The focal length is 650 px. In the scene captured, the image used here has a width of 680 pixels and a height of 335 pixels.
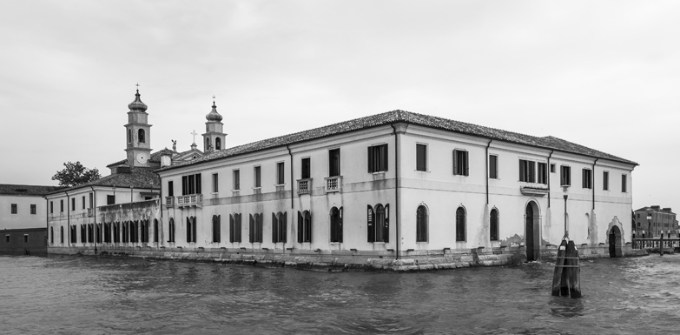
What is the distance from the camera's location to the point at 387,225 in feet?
85.5

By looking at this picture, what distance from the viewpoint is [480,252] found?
28620mm

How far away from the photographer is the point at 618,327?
12827 millimetres

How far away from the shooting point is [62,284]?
974 inches

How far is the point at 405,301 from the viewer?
55.7ft

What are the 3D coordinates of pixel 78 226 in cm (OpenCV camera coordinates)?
(-2184, 494, 5506)

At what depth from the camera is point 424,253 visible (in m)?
26.3

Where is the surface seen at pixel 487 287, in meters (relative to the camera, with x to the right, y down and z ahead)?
(4.61, 3.74, 20.02)

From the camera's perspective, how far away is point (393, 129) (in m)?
25.9

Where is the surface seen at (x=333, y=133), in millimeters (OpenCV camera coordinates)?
(-299, -1502, 28731)

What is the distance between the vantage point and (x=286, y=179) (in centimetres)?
3216

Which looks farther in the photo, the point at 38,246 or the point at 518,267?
the point at 38,246

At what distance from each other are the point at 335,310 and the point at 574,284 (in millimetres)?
6549

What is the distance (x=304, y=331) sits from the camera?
42.1 feet

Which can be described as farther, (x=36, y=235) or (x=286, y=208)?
(x=36, y=235)

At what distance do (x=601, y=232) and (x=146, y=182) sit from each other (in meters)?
36.4

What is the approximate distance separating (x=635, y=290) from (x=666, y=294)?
1.24m

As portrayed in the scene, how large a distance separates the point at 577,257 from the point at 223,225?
2363cm

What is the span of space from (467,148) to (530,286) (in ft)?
31.7

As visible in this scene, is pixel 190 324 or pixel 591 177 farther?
pixel 591 177

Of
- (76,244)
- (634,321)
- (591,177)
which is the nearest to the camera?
(634,321)

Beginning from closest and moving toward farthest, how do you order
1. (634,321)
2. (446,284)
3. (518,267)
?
(634,321), (446,284), (518,267)

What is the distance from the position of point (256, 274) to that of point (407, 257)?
20.8ft
